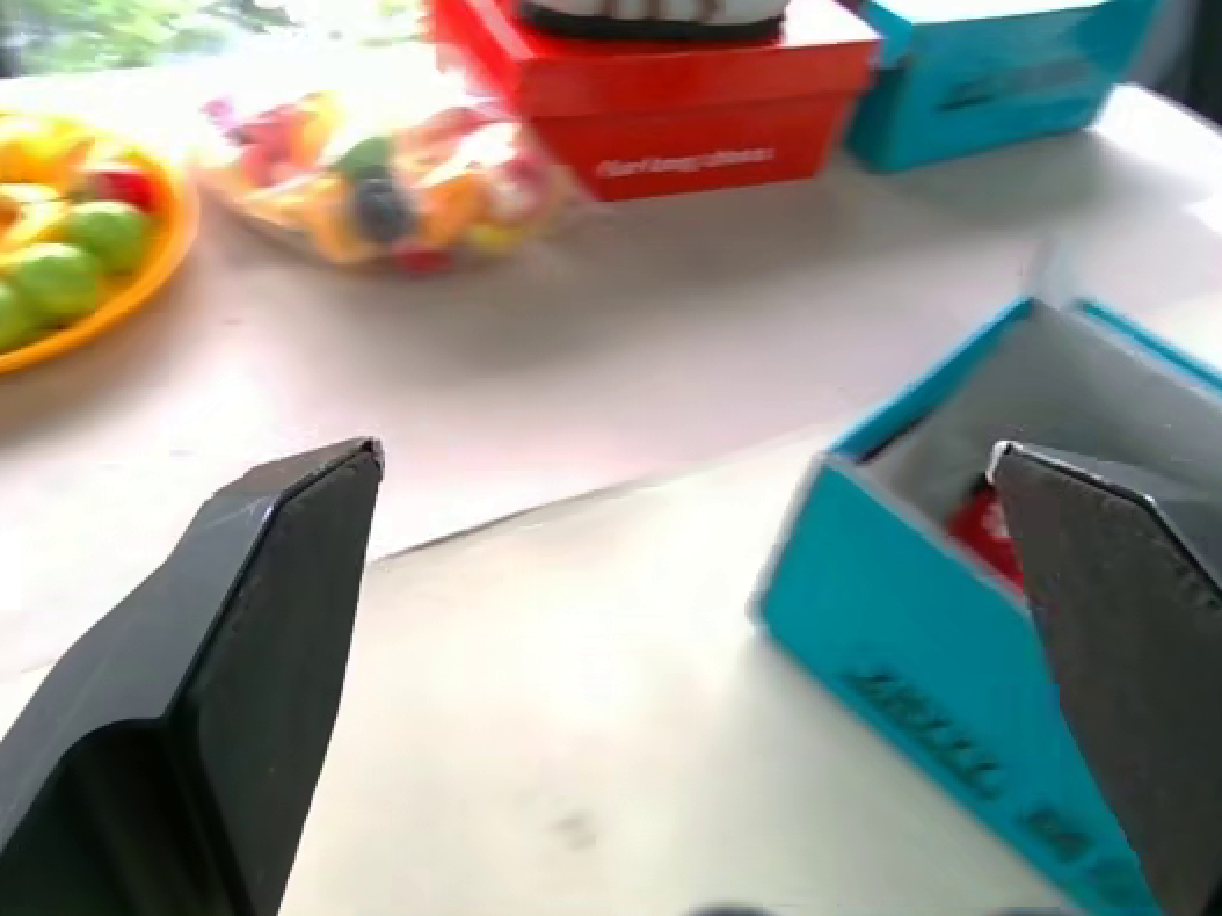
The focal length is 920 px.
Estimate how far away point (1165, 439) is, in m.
0.27
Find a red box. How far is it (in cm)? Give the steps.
Position in the image: (643, 117)
Opposite edges: (469, 64), (851, 110)
Size in the image = √((851 − 469)² + (110 − 64)²) = 385 px
Physical size ≈ 19.6 cm
Distance = focal length × physical size ÷ size in the image = 920 × 19.6 ÷ 385 = 46.8 cm
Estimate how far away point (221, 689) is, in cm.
6.3
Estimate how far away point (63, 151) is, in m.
0.40
